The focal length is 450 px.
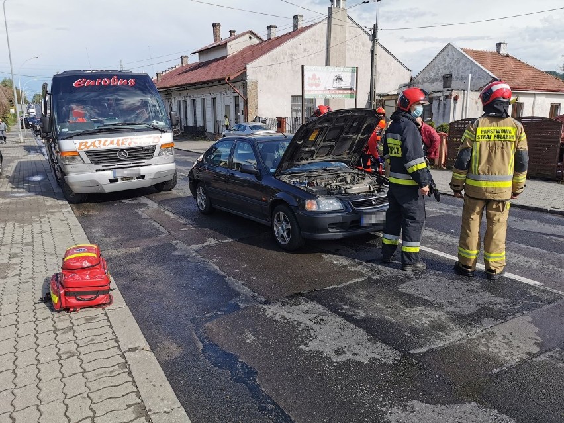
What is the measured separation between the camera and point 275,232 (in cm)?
641

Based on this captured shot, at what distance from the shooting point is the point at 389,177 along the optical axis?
5500mm

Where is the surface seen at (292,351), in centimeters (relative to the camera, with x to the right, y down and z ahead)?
(8, 112, 361)

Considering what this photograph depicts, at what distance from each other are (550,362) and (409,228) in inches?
86.2

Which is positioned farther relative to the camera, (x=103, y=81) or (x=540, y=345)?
(x=103, y=81)

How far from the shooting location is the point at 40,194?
11078 millimetres

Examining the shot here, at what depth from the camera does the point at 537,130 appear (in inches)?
489

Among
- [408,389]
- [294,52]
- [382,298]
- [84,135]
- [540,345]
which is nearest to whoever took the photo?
[408,389]

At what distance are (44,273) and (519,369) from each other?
4939mm

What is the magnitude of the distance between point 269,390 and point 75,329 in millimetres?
1892

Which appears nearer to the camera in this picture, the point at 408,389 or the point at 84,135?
the point at 408,389

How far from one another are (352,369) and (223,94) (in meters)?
30.0

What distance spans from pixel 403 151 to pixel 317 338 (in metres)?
2.46

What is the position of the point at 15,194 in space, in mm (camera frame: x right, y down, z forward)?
(-6452, -401, 10953)

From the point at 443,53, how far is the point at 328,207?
81.7 feet

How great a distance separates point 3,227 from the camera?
297 inches

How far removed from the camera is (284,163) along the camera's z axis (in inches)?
254

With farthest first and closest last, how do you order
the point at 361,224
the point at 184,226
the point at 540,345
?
the point at 184,226, the point at 361,224, the point at 540,345

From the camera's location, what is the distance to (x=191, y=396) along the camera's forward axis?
10.0 feet

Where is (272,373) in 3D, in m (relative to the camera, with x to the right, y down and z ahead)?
(-0.07, 1.18, 3.31)

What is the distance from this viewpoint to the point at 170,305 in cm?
456

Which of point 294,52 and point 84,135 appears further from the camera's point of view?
point 294,52

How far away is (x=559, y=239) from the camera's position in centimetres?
683
